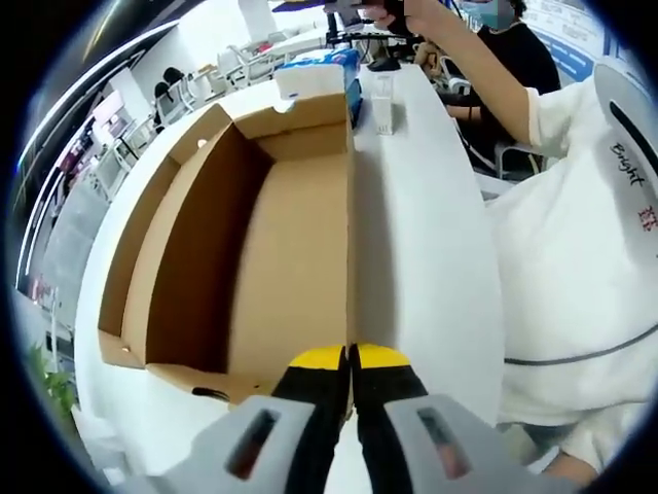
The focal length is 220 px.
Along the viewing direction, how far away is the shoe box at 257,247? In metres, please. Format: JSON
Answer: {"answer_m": 0.229}
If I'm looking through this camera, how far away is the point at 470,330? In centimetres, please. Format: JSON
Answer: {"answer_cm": 16.0}
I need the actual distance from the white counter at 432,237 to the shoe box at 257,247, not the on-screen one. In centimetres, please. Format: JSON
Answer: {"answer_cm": 18.8}
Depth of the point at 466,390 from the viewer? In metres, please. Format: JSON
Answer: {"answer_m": 0.136}
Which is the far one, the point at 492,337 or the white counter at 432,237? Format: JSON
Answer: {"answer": "white counter at 432,237"}
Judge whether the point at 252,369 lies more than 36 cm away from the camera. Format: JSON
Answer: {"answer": false}
